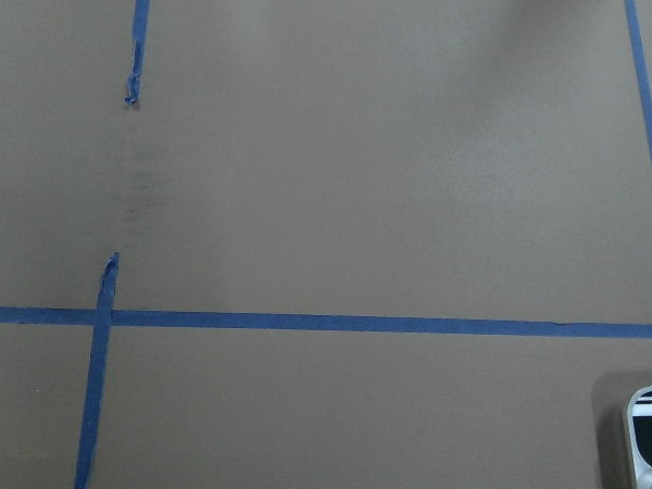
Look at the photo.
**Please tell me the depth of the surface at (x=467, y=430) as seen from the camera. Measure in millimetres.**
Maybe 324 millimetres.

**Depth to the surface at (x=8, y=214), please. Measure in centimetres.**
Depth: 32.6 centimetres.

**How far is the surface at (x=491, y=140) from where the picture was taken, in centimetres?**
Roughly 37.9 centimetres from the viewpoint.

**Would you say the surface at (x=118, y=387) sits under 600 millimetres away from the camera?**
Yes

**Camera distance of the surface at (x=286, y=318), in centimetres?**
It's about 32.9 centimetres away.

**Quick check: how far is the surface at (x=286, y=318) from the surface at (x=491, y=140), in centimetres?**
Straight line: 20.2 centimetres.

